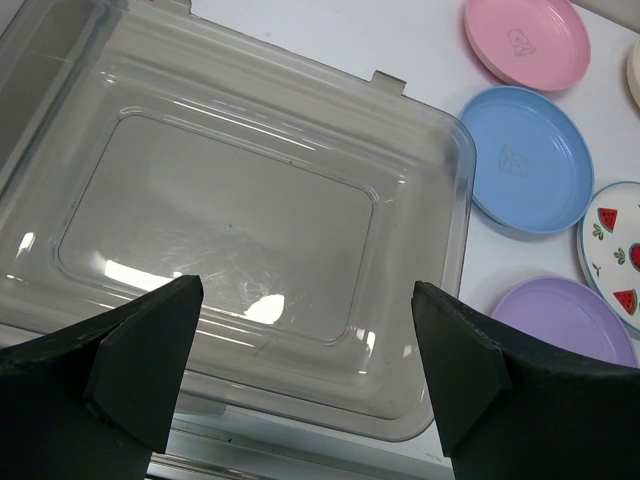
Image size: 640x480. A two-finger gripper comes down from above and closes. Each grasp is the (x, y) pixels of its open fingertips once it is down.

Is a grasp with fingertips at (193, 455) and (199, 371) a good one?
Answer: No

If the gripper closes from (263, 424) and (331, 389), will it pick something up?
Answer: No

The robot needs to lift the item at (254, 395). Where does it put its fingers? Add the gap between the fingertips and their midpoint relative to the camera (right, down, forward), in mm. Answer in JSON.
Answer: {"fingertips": [[323, 383], [327, 442]], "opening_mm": 46, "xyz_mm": [5, 139, 321]}

